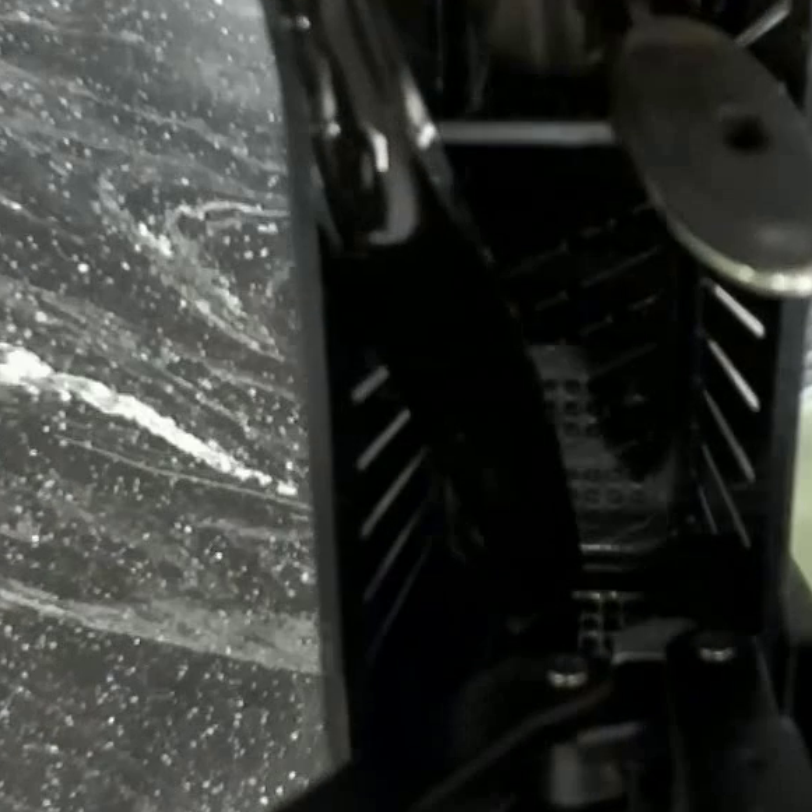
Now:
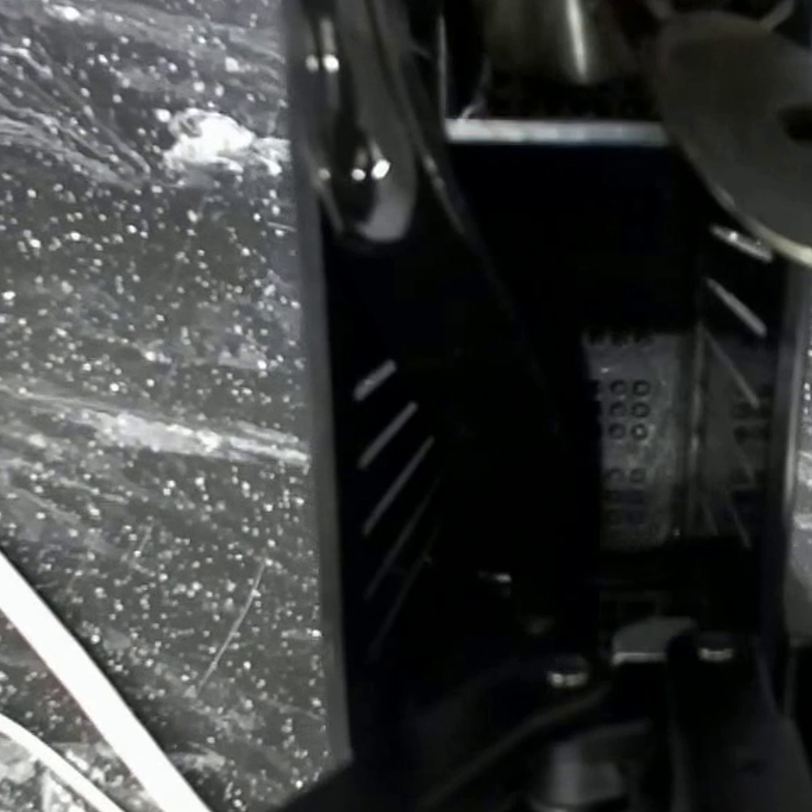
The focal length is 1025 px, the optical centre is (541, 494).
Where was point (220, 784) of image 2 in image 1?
out of view
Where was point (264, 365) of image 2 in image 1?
[37, 539]
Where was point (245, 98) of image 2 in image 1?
[47, 342]
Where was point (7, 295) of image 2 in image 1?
out of view
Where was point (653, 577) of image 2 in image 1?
moved
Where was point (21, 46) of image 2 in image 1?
out of view
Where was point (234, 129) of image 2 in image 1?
[35, 362]
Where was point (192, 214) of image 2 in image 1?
out of view
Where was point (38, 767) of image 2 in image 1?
out of view
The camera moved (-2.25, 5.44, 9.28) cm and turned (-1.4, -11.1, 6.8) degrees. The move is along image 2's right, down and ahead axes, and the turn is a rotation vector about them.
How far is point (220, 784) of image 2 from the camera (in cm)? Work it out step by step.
Match in image 1: out of view, so can't triangulate
Estimated depth ≈ 30.6 cm
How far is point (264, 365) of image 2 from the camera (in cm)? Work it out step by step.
Match in image 1: (37, 539)
Lens distortion: small
With the camera's turn undone = (37, 539) rotated by (1.4, 11.1, -6.8) degrees = (271, 556)
Parallax in y = 556 − 365 = 191 px
Pixels from centre = 556 − 494 = 62 px
Depth = (focal length × move down − pixels from centre × move ahead) / parallax = (1025 × 5.44 − 62 × 9.28) / 191 = (5576 − 575.36) / 191 = 5000.64 / 191 = 26.2 cm
